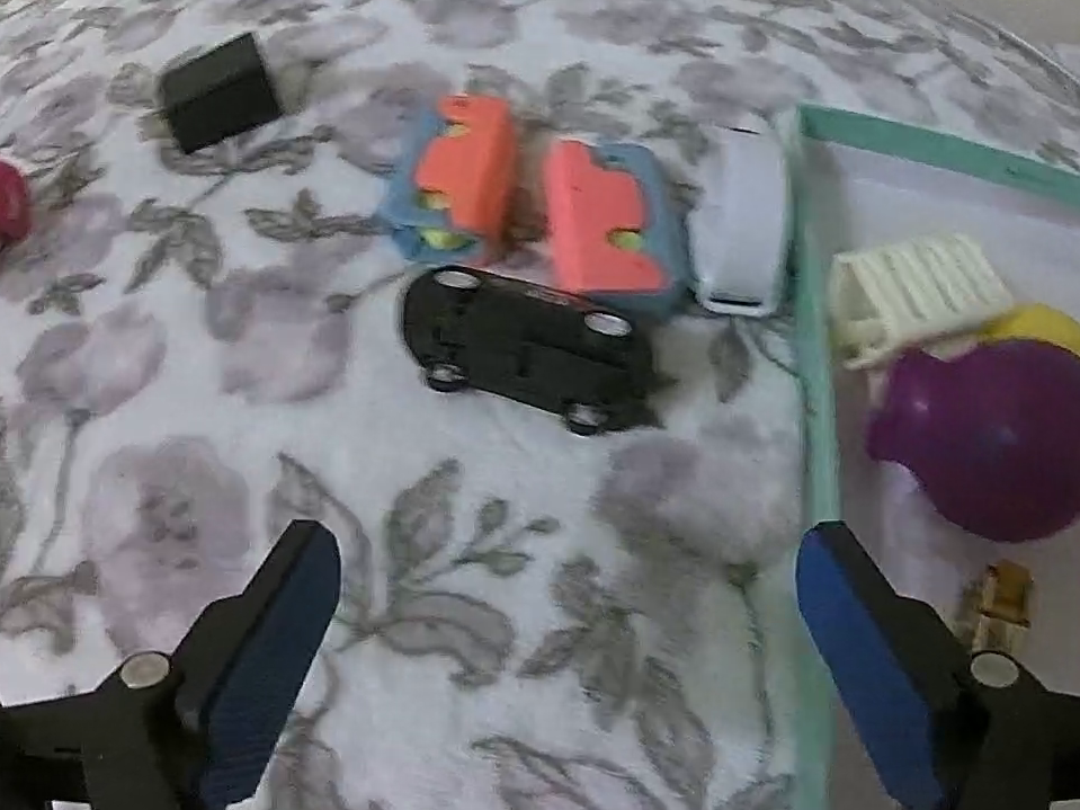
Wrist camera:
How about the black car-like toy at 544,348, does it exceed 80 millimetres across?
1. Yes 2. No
2
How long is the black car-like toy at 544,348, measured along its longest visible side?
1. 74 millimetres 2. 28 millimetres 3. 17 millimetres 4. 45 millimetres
1
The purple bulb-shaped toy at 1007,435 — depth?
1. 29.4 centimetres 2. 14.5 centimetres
2
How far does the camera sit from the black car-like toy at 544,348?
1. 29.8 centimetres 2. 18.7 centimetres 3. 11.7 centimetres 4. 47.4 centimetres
2
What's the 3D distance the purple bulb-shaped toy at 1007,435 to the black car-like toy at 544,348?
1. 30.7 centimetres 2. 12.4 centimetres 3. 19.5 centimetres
2
